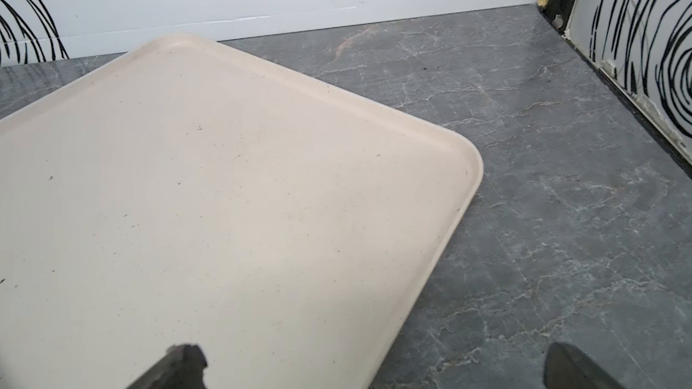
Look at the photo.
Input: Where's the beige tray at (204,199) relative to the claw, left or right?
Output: Left
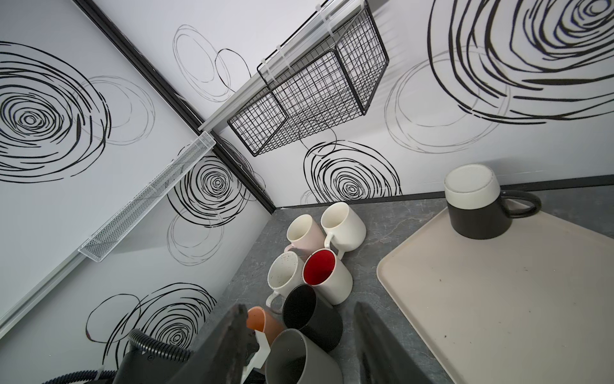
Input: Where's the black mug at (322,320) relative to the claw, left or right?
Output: Right
